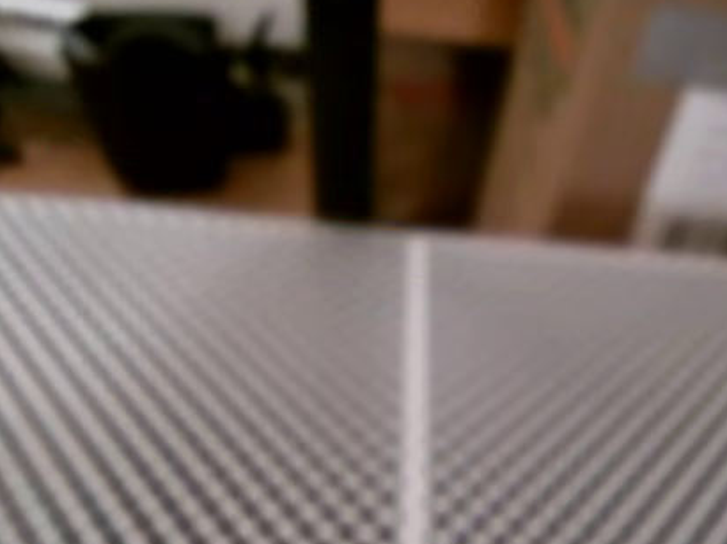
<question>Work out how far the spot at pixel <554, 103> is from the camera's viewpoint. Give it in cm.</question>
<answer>57.2</answer>
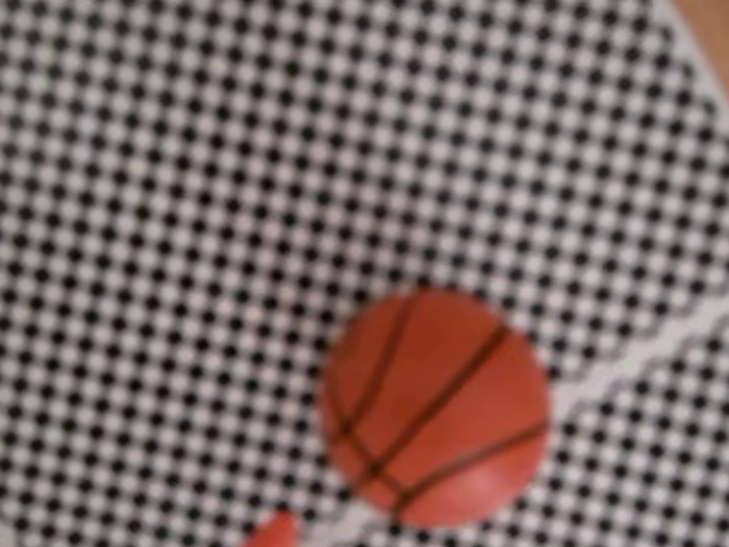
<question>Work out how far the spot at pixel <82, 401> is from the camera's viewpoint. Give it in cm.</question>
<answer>18.7</answer>
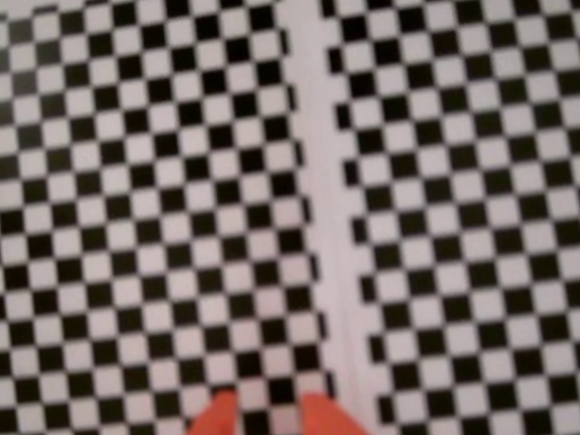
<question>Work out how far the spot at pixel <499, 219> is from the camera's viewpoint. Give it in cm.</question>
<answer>9.1</answer>
